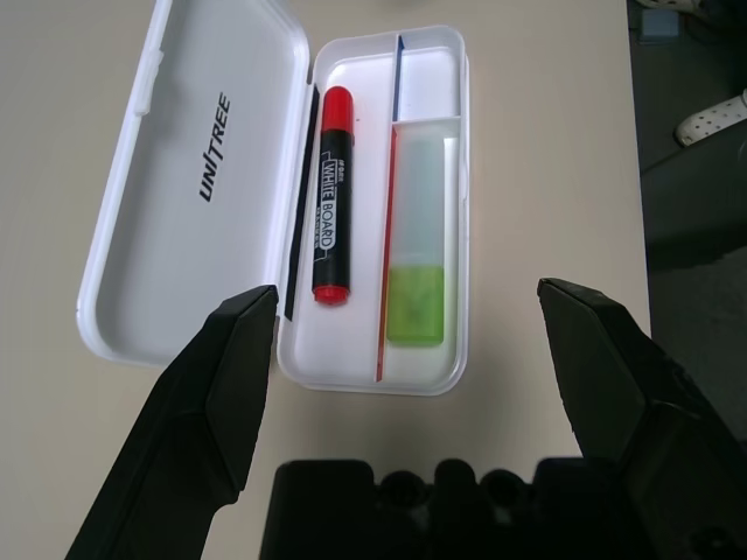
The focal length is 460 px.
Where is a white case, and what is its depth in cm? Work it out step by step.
Position in the image: (175, 251)
Opposite edges: (111, 169), (468, 218)
Size in pixels = √((468 - 111)² + (218 - 169)²) = 360 px
Real size ≈ 15.1 cm
Depth = focal length · real size / size in pixels = 460 · 15.1 / 360 = 19.3 cm
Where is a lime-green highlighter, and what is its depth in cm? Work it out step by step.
Position in the image: (416, 250)
Opposite edges: (391, 238), (442, 238)
Size in pixels = 442 - 391 = 51 px
Real size ≈ 2.4 cm
Depth = focal length · real size / size in pixels = 460 · 2.4 / 51 = 21.6 cm
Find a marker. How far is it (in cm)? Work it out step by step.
Position in the image: (330, 282)
Opposite edges: (317, 195), (350, 196)
Size in pixels = √((350 - 317)² + (196 - 195)²) = 33 px
Real size ≈ 1.6 cm
Depth = focal length · real size / size in pixels = 460 · 1.6 / 33 = 22.3 cm
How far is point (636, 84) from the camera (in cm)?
100.8
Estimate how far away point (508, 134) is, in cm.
23.6
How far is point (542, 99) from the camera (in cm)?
23.8
